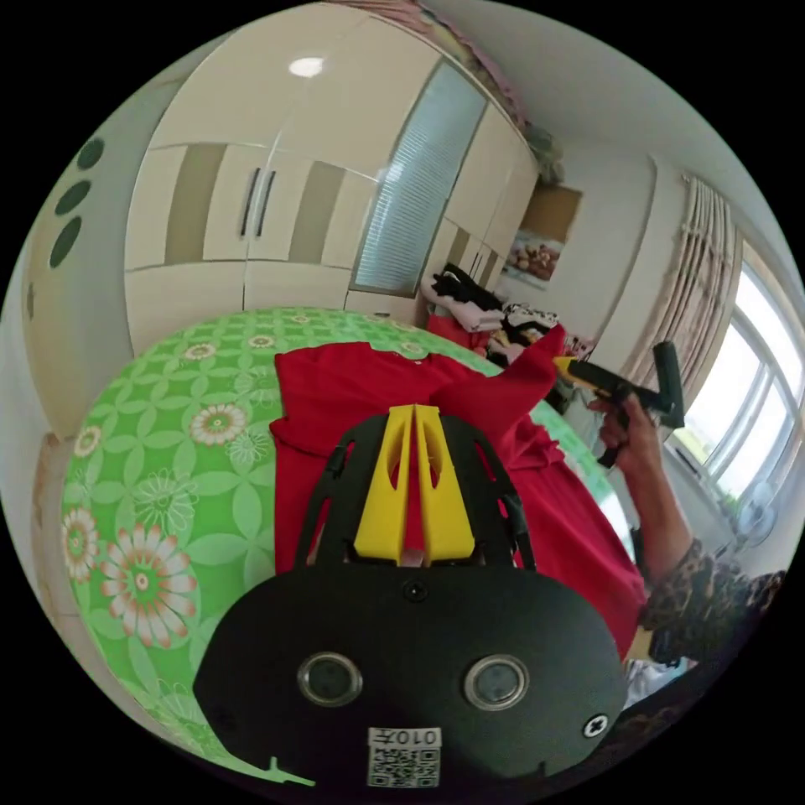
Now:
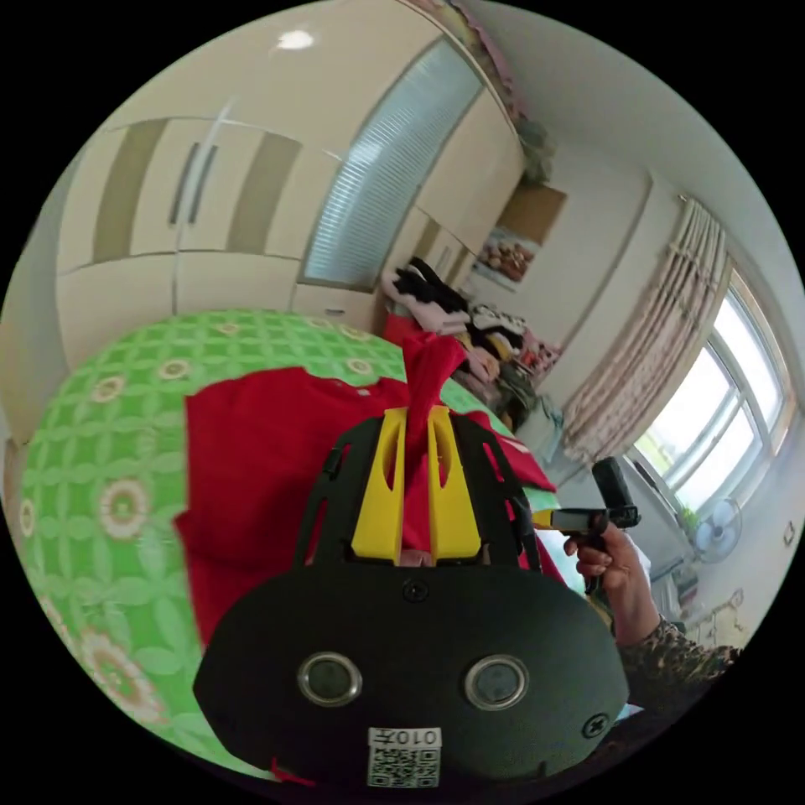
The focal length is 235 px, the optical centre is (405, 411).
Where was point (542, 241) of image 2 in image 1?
[565, 240]
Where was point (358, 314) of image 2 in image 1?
[403, 316]
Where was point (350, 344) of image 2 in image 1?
[401, 333]
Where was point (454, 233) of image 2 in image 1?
[482, 240]
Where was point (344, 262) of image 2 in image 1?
[387, 270]
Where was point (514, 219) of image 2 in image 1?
[536, 221]
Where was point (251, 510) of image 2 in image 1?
[341, 423]
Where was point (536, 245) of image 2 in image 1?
[559, 244]
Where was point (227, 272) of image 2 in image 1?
[288, 279]
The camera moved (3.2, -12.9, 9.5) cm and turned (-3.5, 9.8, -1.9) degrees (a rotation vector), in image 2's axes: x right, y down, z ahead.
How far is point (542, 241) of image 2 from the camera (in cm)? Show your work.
Match in image 1: (565, 240)
Lens distortion: too large to triangulate
Depth: about 159.5 cm
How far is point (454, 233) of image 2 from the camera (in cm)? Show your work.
Match in image 1: (482, 240)
Lens distortion: too large to triangulate
Depth: about 135.7 cm
